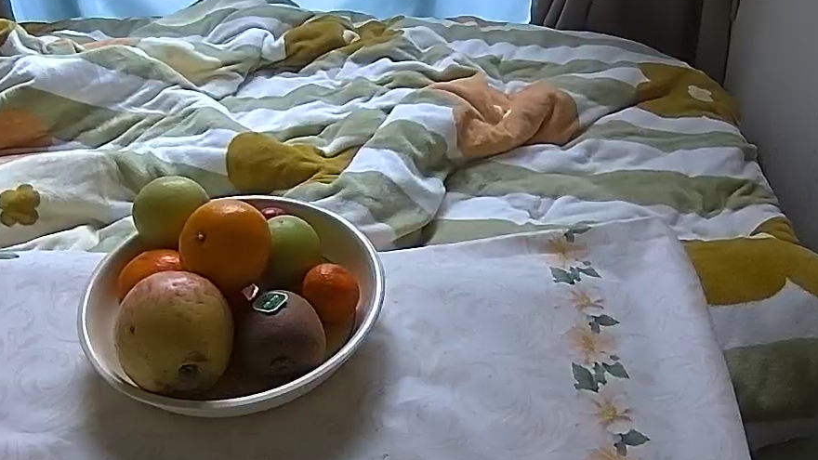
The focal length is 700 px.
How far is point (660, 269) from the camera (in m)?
0.469
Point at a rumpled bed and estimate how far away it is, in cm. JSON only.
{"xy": [306, 113], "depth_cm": 100.6}
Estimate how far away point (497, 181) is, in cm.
89.6
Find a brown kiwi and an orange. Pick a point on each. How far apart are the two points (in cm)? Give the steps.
Brown kiwi: at (280, 336), depth ≈ 37.5 cm
Orange: at (224, 245), depth ≈ 38.1 cm
Offset in the image plane ≈ 6.1 cm
Depth offset = 38.1 - 37.5 = 0.6 cm
Total distance = sqrt(offset in the image plane^2 + depth offset^2) = sqrt(6.1^2 + 0.6^2) = 6.1 cm
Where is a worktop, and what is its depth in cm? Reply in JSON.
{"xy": [445, 374], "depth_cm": 41.2}
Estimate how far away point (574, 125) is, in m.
0.969
